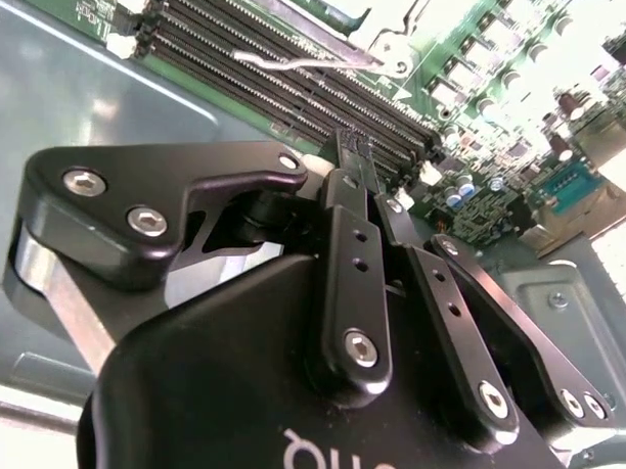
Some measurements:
Ranking pixel [475, 350] and pixel [412, 209] by depth, the farther comes out as pixel [412, 209].
